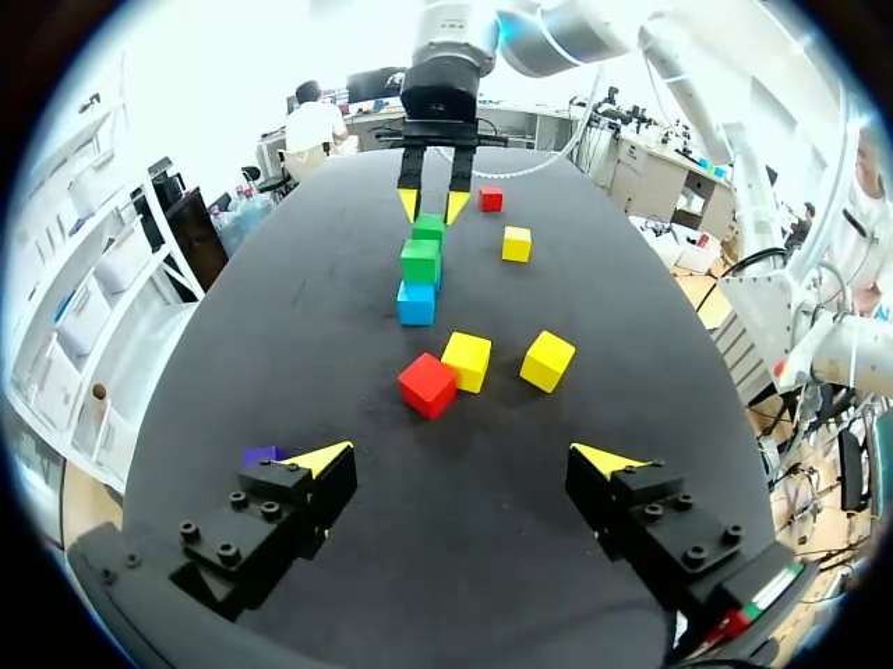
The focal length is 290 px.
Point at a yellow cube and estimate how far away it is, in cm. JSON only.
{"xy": [550, 354], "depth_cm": 21.2}
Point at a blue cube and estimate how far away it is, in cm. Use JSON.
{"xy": [416, 303], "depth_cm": 24.8}
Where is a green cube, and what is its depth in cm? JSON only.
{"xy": [420, 258], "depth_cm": 23.9}
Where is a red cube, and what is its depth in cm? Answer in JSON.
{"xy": [429, 383], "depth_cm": 19.6}
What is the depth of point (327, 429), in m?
0.200
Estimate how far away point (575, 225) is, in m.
0.409
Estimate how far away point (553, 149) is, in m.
2.333
